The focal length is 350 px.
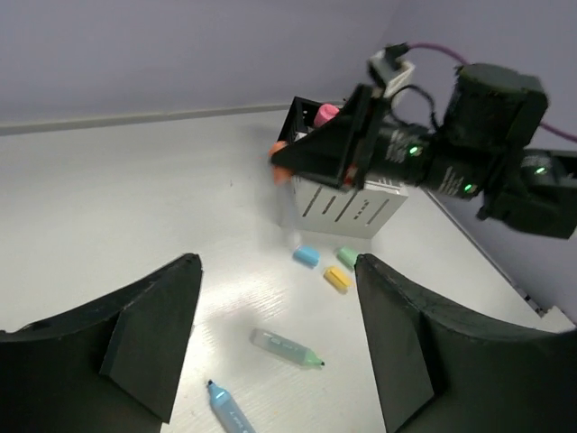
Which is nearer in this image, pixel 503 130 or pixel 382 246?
pixel 503 130

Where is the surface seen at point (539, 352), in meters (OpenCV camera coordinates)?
(0.031, 0.017, 0.044)

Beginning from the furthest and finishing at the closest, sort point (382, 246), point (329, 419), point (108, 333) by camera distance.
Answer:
point (382, 246)
point (329, 419)
point (108, 333)

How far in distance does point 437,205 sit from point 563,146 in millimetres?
268

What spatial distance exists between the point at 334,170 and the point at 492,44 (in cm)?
60.2

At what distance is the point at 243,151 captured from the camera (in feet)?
2.355

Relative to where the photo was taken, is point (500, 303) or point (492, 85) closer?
point (492, 85)

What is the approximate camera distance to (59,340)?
63mm

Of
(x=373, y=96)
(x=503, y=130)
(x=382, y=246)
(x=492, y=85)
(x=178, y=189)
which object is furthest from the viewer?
(x=382, y=246)

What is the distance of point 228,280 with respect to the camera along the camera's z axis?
523 mm

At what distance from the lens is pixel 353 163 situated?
349mm

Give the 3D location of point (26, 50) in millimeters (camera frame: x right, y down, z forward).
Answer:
(-395, -256, 522)

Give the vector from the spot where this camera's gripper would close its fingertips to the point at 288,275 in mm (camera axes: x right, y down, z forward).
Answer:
(2, 70, 415)

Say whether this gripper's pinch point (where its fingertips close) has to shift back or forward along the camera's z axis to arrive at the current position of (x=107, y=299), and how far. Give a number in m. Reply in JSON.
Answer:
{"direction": "back", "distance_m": 0.054}

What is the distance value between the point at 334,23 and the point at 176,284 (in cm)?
83.8

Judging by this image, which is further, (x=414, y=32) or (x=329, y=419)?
(x=414, y=32)

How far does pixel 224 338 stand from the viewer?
467 mm

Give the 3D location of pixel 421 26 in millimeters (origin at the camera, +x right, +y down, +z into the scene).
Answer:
(307, -459, 822)

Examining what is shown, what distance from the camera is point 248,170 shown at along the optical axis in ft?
2.248

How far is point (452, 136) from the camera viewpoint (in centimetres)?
31.8

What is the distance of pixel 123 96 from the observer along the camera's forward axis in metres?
0.665

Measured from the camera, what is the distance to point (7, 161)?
1.696ft

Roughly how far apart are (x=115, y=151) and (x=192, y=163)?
0.129m

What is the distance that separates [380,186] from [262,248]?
0.217 m

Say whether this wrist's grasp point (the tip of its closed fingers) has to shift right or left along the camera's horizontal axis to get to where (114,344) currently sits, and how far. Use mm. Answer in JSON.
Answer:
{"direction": "left", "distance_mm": 35}

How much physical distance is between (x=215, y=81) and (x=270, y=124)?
14.9cm

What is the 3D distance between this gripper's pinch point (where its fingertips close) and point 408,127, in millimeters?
260
